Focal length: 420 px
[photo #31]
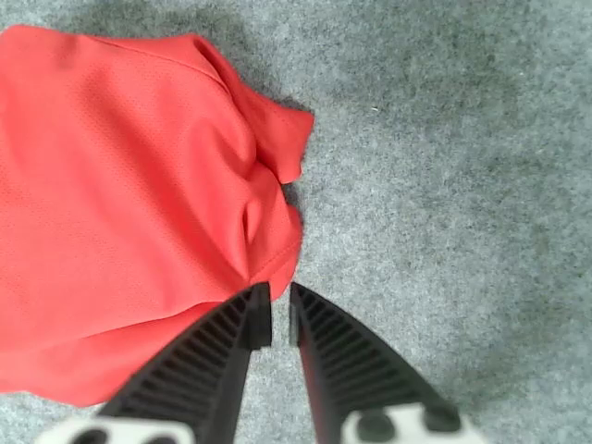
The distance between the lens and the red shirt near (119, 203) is 17 cm.
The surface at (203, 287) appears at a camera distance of 18 cm.
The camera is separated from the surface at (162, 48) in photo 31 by 17 cm.
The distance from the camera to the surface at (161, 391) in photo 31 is 8 cm.
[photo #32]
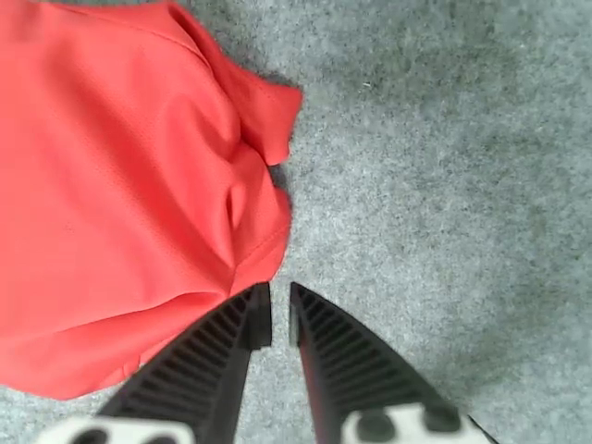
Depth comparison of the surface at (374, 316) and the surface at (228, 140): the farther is the surface at (374, 316).
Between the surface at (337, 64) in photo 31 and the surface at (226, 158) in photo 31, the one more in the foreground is the surface at (226, 158) in photo 31.
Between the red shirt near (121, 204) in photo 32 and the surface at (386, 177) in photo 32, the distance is 13 cm.
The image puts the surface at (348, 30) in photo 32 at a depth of 20 cm.
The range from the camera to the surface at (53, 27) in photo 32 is 15 cm.
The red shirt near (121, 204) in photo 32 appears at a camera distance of 16 cm.
